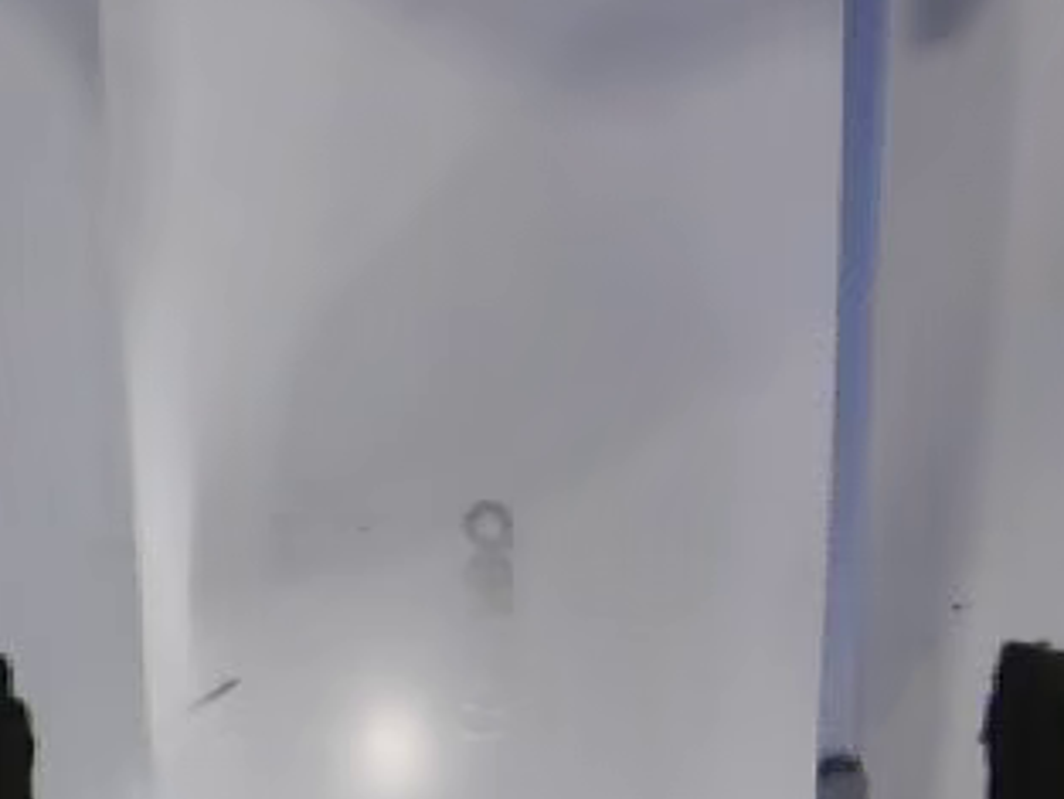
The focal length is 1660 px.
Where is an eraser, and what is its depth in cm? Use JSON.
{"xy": [474, 477], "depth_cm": 14.3}
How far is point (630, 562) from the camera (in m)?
0.146
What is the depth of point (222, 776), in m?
0.150
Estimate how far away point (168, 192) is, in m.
0.137
